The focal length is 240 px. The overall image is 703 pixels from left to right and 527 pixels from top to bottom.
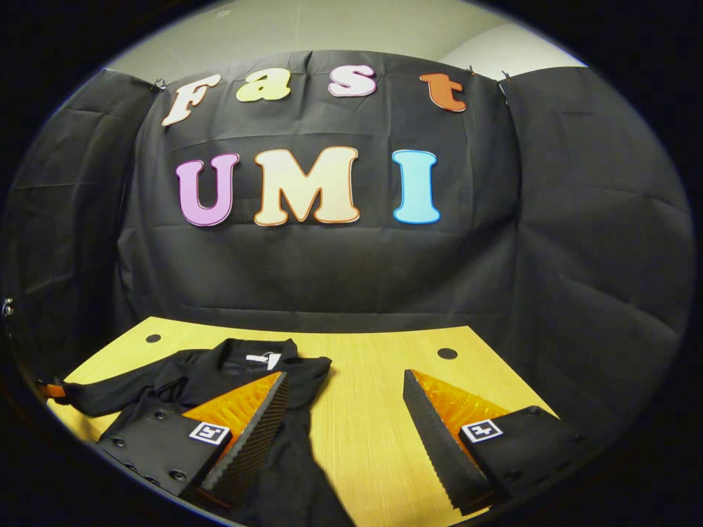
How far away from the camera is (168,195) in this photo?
744mm

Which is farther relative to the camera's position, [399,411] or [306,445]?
[399,411]

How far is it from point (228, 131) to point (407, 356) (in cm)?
107.3

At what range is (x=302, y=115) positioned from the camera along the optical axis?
2.448 ft

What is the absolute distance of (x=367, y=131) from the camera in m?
0.765

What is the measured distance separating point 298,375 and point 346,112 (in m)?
0.968

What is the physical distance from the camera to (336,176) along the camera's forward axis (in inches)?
30.92

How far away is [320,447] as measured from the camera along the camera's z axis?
255 millimetres

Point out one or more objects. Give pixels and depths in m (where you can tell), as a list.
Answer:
- table [377, 410]: 0.348 m
- sleeve [113, 395]
- garment [222, 373]: 0.410 m

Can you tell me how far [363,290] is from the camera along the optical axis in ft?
2.795

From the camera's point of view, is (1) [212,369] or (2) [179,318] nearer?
(1) [212,369]

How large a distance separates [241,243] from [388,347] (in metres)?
0.633

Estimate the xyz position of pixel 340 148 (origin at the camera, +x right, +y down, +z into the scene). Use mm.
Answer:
(-35, -468, 771)

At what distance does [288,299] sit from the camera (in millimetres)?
846

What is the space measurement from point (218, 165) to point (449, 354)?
1.039 meters

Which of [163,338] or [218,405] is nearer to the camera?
[218,405]

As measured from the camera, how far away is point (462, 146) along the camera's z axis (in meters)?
0.766

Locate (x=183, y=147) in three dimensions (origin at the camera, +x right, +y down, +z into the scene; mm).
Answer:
(-686, -581, 713)
